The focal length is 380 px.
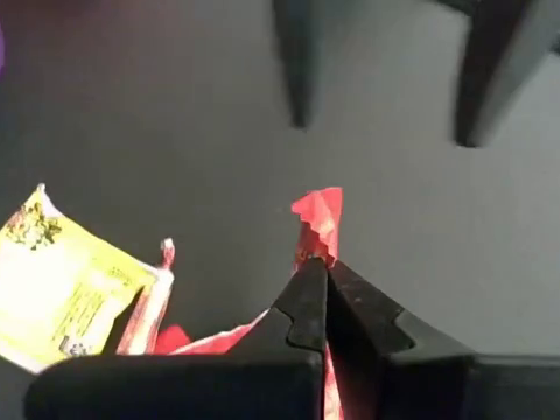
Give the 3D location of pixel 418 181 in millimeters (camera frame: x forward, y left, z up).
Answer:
(287, -106, 22)

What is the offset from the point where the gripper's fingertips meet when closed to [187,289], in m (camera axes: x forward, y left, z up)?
(0.097, 0.064, -0.024)

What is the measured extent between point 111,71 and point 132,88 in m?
0.02

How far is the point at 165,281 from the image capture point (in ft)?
0.65

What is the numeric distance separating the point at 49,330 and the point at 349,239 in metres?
0.17

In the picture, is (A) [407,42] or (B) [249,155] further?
(A) [407,42]

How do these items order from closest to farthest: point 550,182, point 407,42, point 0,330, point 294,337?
point 294,337, point 0,330, point 550,182, point 407,42

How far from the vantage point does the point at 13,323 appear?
171 mm

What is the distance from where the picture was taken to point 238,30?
30.4cm

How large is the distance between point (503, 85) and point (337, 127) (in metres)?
0.20

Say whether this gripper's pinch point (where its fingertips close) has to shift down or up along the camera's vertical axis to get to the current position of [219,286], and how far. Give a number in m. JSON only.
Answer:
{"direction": "down", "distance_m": 0.023}

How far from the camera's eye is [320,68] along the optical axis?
12.20 inches

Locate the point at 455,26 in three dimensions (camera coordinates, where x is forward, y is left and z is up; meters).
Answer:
(0.399, -0.189, 0.197)

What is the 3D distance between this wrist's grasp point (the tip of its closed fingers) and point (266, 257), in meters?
0.12

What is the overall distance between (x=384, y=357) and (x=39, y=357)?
17.2 cm

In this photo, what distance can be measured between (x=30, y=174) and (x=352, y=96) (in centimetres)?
23.1

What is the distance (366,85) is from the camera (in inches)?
12.54

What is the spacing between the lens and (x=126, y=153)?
0.23 metres

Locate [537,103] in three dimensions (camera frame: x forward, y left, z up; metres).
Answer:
(0.379, -0.265, 0.110)

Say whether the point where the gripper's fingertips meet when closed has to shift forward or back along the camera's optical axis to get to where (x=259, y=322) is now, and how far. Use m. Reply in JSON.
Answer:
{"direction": "back", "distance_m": 0.038}

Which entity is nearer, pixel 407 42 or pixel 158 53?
pixel 158 53

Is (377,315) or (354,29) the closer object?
(377,315)

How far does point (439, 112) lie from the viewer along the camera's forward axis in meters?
0.33

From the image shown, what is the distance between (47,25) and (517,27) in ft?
0.93

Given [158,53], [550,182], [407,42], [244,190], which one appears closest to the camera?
[244,190]

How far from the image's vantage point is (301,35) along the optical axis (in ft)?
0.27

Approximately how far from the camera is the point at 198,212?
22.7cm
